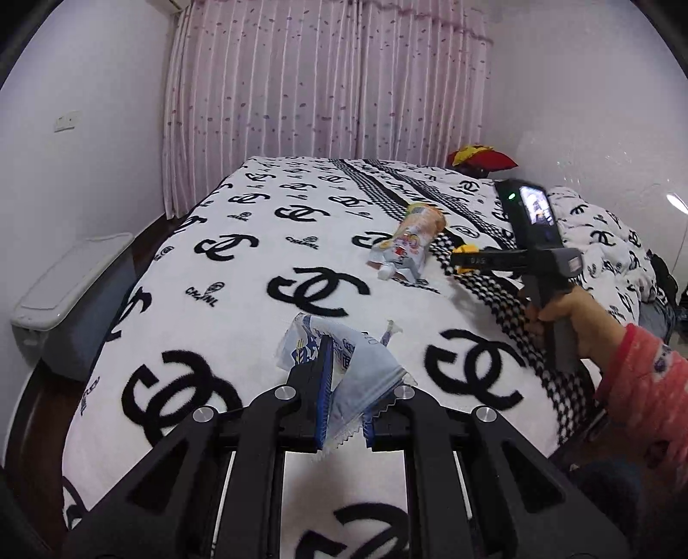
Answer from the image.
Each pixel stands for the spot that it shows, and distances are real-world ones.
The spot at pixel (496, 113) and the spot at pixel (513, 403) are 285.5 centimeters apart.
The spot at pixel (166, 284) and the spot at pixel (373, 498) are 34.3 centimeters apart.
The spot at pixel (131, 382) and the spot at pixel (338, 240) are 37.4 centimeters apart.
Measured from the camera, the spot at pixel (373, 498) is 13.6 centimeters away.
